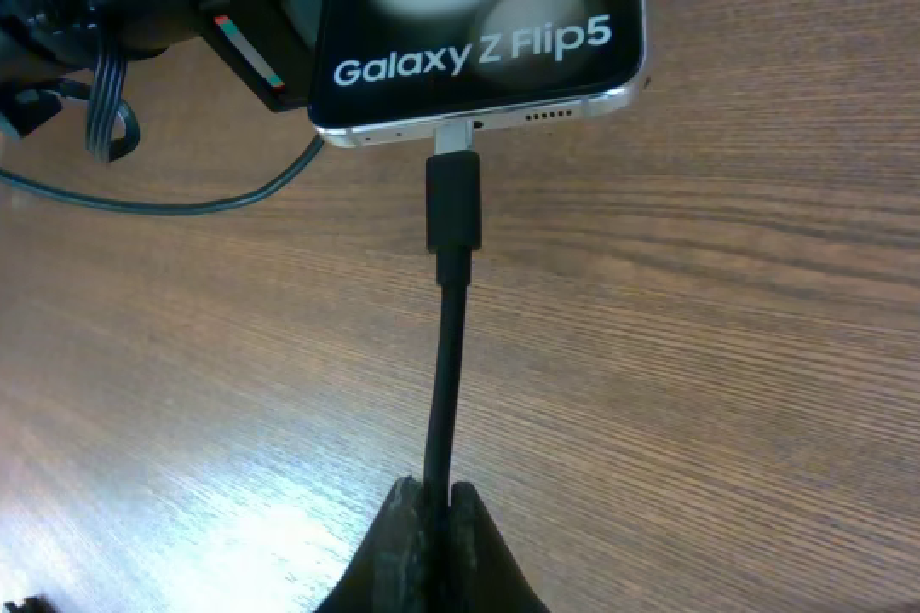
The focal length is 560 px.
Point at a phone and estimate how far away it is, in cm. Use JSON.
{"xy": [500, 65], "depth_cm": 11.0}
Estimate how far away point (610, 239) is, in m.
0.227
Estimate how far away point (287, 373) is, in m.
0.321
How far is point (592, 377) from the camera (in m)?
0.222
